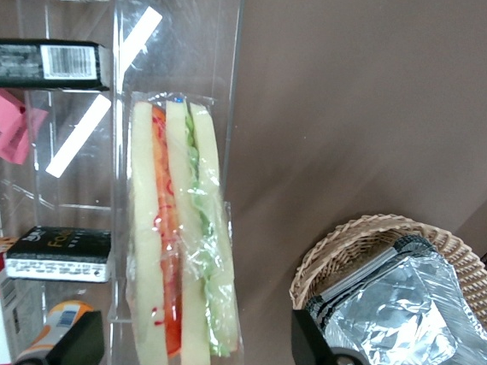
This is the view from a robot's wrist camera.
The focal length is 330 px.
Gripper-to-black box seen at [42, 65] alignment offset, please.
Left by 10.3 cm / up by 13.1 cm
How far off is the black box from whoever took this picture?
~20.5 cm
